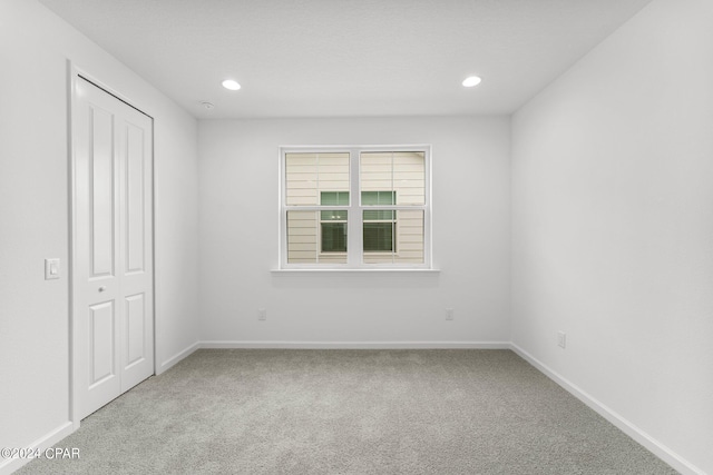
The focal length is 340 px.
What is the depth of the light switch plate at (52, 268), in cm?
201.8
